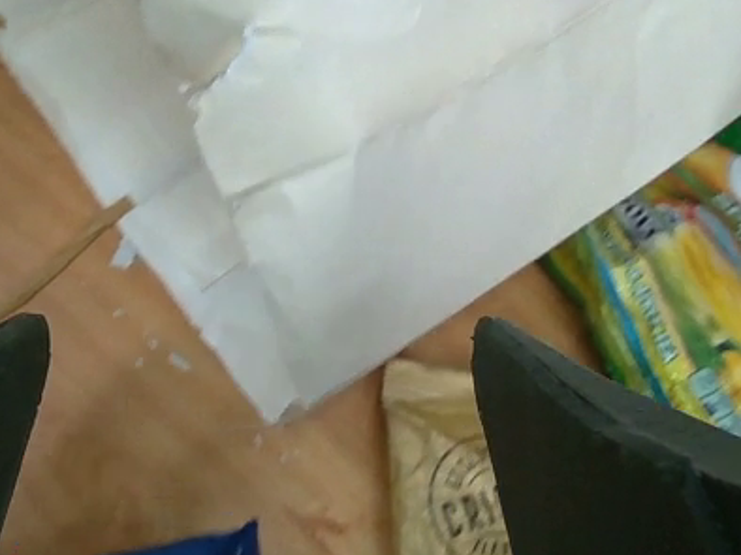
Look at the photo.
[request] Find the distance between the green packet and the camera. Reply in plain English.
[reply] I'd estimate 27.5 cm.
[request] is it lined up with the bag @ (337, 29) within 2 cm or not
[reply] No
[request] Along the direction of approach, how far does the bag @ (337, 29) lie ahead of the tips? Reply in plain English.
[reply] Something like 6.1 cm.
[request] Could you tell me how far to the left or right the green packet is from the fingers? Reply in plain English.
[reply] 17.6 cm to the right or so.
